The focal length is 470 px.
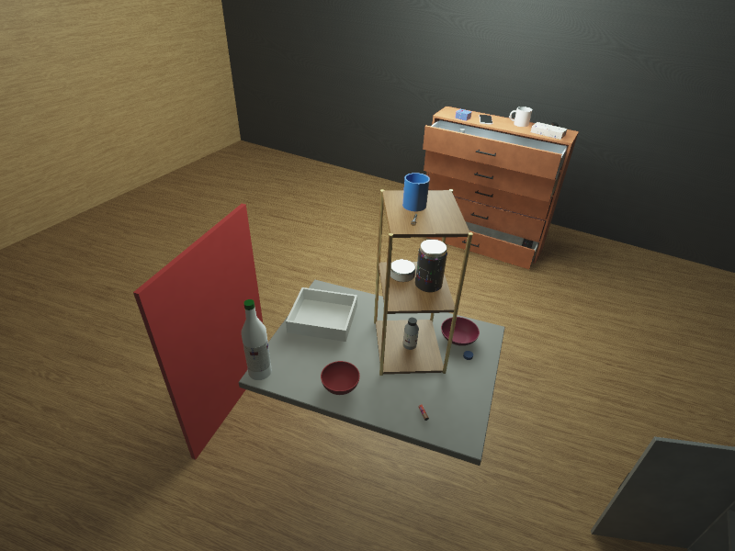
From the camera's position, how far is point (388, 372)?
5.102ft

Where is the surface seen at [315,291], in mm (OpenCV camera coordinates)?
(-202, 63, 1817)

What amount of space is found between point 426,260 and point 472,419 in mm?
507

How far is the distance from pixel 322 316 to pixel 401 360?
36.7cm

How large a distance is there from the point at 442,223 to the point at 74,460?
180.6 centimetres

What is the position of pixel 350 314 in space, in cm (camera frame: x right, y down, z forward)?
(-6.2, 14.3, 170.9)

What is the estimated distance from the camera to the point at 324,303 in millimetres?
1835

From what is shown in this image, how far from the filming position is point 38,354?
2392 millimetres

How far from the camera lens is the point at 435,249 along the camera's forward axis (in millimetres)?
1396

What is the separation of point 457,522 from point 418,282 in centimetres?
99.0

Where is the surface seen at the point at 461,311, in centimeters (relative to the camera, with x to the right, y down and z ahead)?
(55.5, 21.4, 274.9)

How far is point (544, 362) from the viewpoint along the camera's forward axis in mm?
2447

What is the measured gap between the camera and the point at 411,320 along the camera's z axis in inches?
62.38

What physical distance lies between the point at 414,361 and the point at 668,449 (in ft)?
2.633

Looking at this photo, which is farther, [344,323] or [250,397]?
[250,397]

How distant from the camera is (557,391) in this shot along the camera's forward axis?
2294 mm

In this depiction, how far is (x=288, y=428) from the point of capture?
208.4 centimetres

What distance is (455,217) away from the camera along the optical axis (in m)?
1.309

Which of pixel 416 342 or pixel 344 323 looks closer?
pixel 416 342

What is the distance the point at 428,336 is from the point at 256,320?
24.82 inches
